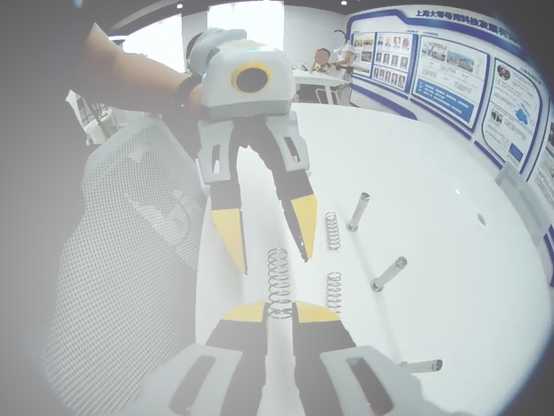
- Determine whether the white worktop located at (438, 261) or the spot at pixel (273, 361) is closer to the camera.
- the spot at pixel (273, 361)
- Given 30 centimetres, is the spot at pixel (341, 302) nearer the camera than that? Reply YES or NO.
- YES
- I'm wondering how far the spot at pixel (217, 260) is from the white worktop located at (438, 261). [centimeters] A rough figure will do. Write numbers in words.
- thirty-one centimetres
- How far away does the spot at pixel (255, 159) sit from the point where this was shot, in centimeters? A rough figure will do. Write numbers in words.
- thirty-six centimetres
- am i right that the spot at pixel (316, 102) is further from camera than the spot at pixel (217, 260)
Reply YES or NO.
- YES
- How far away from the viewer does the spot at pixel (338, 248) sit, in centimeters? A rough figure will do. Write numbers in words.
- twenty-two centimetres
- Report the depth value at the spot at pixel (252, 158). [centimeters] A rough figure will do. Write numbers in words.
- thirty-six centimetres
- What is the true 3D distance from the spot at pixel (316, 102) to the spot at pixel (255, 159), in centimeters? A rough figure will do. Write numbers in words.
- two hundred twenty-eight centimetres
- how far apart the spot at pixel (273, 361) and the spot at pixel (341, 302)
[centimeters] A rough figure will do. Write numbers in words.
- nine centimetres
